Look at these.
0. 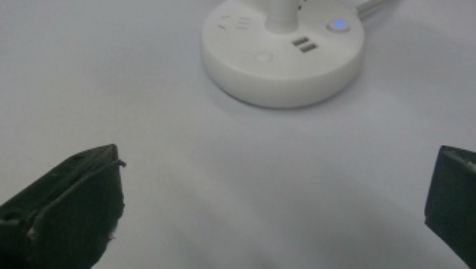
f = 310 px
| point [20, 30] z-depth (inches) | 11.3 |
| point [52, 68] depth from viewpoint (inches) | 9.9 |
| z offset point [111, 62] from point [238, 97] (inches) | 1.7 |
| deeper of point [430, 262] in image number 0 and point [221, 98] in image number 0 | point [221, 98] in image number 0 |
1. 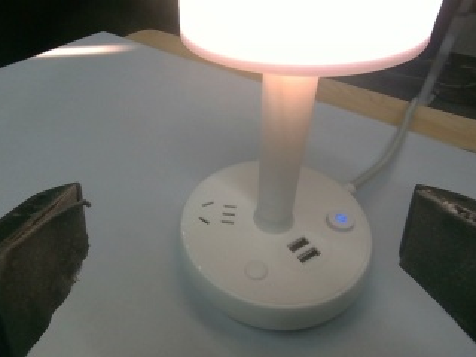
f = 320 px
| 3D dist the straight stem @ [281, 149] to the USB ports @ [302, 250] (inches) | 2.5 |
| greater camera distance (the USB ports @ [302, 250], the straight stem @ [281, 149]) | USB ports |
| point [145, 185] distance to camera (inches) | 10.4 |
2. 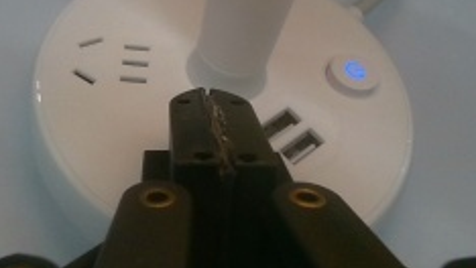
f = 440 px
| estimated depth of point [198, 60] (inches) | 5.0 |
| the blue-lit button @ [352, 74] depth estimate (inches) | 5.7 |
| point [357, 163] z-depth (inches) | 5.1 |
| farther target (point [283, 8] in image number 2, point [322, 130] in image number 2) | point [322, 130] in image number 2 |
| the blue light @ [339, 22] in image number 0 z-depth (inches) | 8.7 |
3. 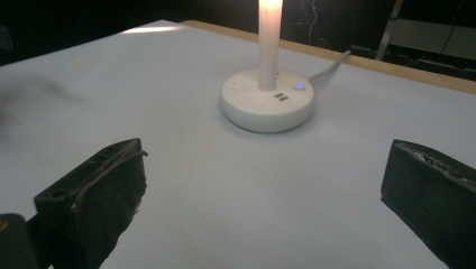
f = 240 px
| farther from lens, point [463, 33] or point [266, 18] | point [463, 33] |
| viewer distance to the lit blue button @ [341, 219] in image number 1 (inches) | 7.9 |
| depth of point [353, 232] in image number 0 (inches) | 6.2 |
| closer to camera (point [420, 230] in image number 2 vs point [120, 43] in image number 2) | point [120, 43] in image number 2 |
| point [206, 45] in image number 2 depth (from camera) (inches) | 4.8 |
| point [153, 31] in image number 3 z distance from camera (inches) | 23.1 |
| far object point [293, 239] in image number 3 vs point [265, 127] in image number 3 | point [265, 127] in image number 3 |
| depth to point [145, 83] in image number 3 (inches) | 15.1 |
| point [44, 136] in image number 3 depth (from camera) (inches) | 11.4 |
